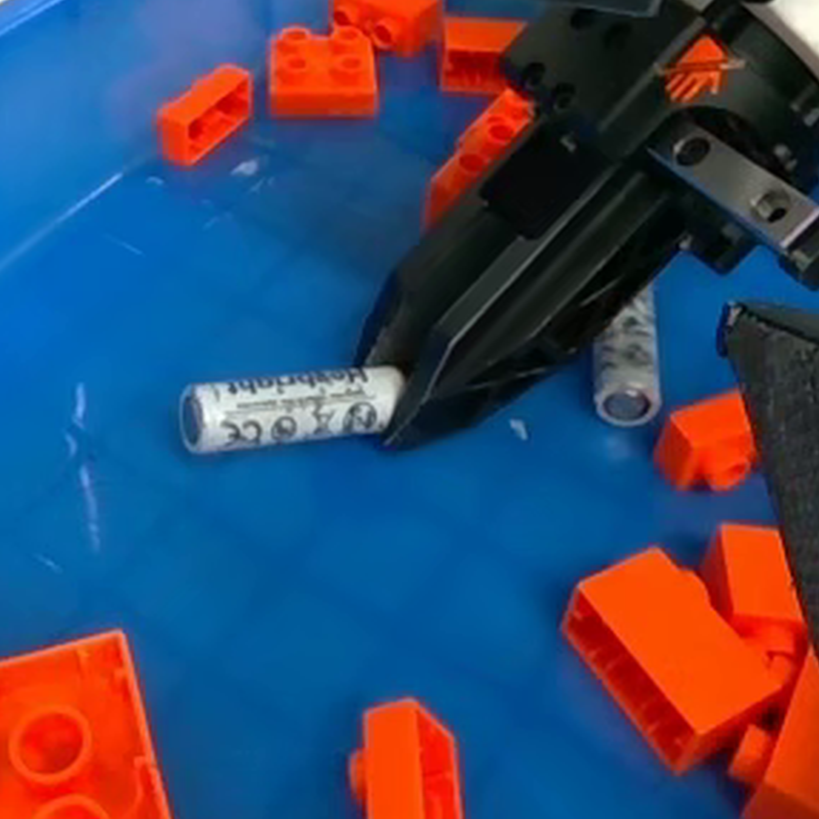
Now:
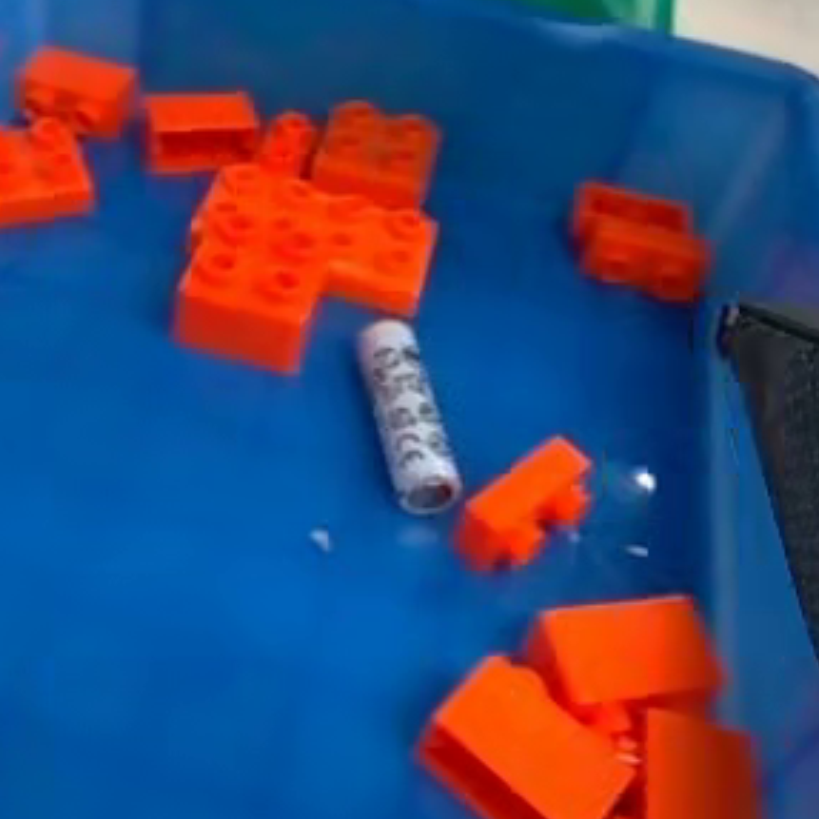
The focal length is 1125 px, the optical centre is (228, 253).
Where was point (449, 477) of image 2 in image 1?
[647, 390]
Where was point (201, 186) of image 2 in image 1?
[482, 106]
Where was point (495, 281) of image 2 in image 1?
hidden
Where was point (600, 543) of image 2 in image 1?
hidden
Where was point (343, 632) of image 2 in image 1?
[518, 508]
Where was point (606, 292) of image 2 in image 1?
out of view
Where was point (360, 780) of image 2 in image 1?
[498, 634]
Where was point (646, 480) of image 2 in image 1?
out of view
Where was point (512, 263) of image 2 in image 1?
hidden
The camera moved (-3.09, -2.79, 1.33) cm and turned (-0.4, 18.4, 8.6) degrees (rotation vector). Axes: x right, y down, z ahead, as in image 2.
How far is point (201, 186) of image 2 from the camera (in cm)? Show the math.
Same point in image 1: (482, 106)
Lens distortion: small
Without the rotation = (482, 106) rotated by (0.4, -18.4, -8.6) degrees = (93, 92)
Shift in x = 93 - 201 = -108 px
Pixels from centre = 93 - 228 = -135 px
Depth = (focal length · move right - pixels from centre · move ahead) / shift = (1125 · (-3.09) - (-135) · 1.33) / (-108) = (-3476.25 - (-179.55)) / (-108) = -3296.7 / (-108) = 30.5 cm
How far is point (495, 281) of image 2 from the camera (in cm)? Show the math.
Same point in image 1: hidden, so can't triangulate
Depth by eye ≈ 29.7 cm
